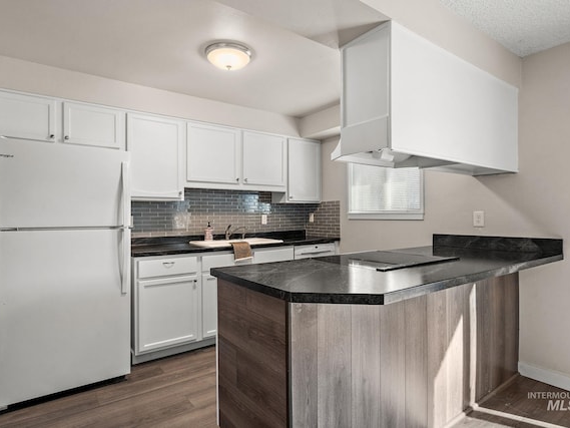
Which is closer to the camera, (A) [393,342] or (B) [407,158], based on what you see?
(A) [393,342]

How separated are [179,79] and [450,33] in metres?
2.15

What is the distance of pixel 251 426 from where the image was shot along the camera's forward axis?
157cm

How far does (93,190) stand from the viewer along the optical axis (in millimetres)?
2479

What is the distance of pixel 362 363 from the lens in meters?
1.54

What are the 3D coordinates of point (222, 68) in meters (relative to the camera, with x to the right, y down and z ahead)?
(-0.47, -1.09, 2.66)

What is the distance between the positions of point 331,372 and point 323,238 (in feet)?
9.58

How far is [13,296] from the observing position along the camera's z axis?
2.23m

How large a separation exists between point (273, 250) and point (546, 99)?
256 cm

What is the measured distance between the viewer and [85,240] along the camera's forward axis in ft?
8.05

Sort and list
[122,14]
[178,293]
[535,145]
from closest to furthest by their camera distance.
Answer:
[122,14]
[535,145]
[178,293]

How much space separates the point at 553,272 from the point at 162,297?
2967 mm

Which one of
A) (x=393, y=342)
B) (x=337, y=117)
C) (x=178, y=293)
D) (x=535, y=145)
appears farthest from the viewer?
(x=337, y=117)

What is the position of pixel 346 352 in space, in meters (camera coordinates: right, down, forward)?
(0.26, 0.58, 1.49)

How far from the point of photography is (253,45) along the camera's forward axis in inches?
97.7

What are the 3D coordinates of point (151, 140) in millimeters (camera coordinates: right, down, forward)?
(-1218, -668, 3217)

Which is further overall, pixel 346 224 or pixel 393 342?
pixel 346 224

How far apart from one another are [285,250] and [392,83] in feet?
7.82

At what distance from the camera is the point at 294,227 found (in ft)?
15.2

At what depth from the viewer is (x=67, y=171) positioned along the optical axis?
2.38 meters

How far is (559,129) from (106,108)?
3450mm

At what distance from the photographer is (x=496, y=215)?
2.70m
